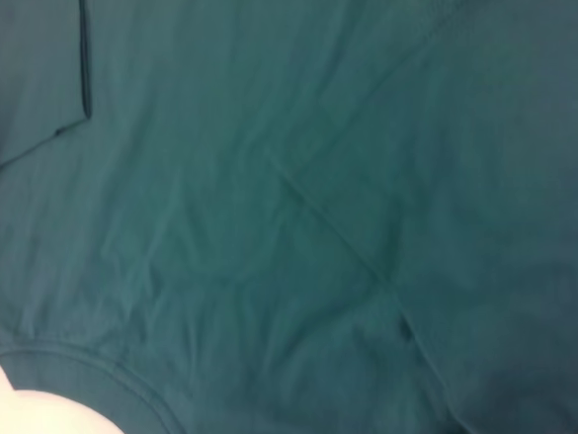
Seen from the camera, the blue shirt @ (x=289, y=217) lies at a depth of 262 mm.
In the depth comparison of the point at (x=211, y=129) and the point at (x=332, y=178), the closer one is the point at (x=332, y=178).
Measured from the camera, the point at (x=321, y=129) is 260 mm away.
